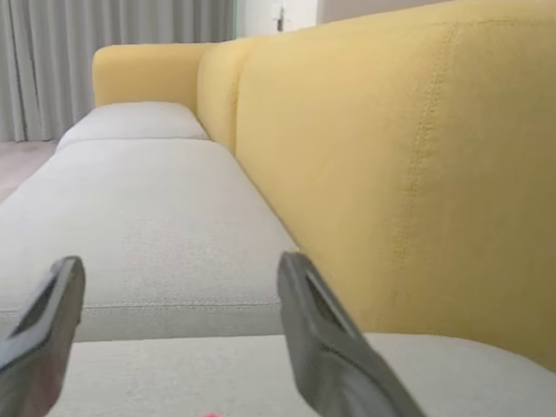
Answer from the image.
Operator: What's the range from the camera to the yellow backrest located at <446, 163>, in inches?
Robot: 21 in
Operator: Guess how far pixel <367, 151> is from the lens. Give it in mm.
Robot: 613 mm
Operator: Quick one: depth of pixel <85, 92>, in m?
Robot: 3.39 m
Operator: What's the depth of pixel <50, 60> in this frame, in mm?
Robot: 3265 mm
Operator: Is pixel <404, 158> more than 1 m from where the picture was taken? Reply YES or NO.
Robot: NO
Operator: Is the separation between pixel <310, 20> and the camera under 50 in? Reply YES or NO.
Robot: NO
